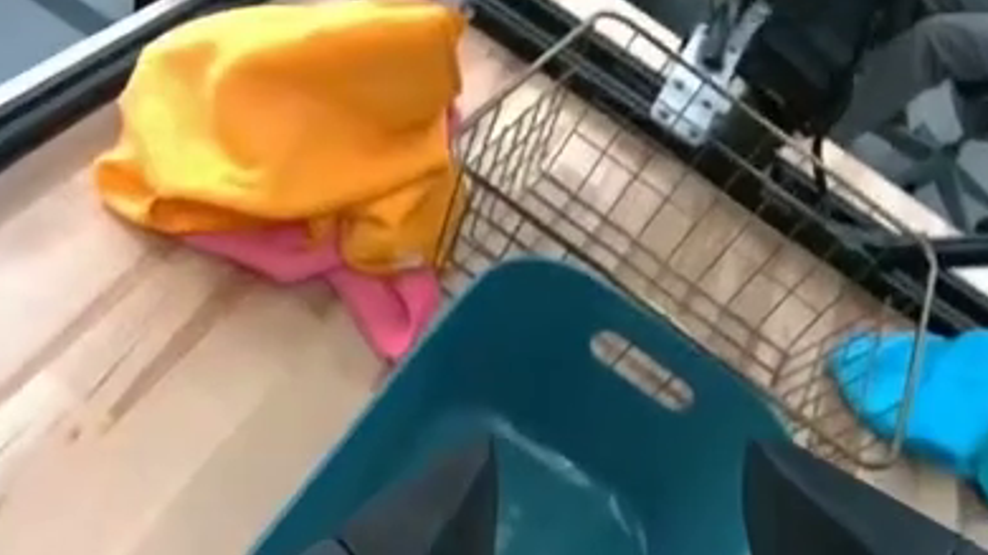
Ignoring sideways offset, the cloth seen at x=282, y=102 is ahead of the fingertips along the tool axis by thirty-five centimetres.
Ignoring sideways offset, the pink towel seen at x=393, y=300 is ahead of the fingertips along the tool axis by thirty-eight centimetres.
Aiming the tool tip at the cloth seen at x=282, y=102 without moving forward requires sixteen centimetres left and two centimetres up.
The side of the gripper that the pink towel seen at x=393, y=300 is on is the left.
